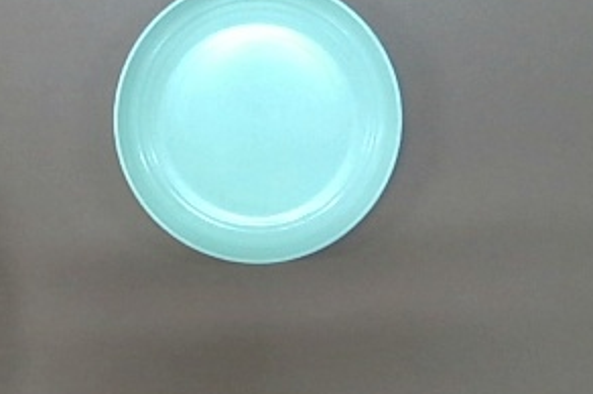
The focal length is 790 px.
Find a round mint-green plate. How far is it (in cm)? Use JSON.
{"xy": [258, 94], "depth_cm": 55.4}
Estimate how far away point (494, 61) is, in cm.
53.9
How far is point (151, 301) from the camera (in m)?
0.590
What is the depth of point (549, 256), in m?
0.552
